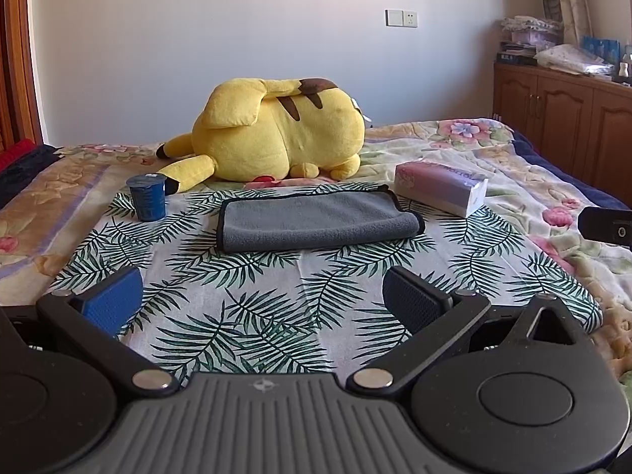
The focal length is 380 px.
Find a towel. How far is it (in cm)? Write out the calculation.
Pixel: (317, 219)
Endpoints: (216, 231), (411, 212)
Size in pixels = sqrt((411 - 216)^2 + (231 - 212)^2) = 196 px
Physical size ≈ 28.2 cm
Distance = focal length * physical size / size in pixels = 380 * 28.2 / 196 = 54.7 cm
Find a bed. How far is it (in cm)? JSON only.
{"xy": [513, 157], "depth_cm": 89.2}
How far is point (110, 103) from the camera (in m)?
1.769
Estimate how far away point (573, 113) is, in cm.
116.3
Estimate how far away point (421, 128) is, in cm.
108.9
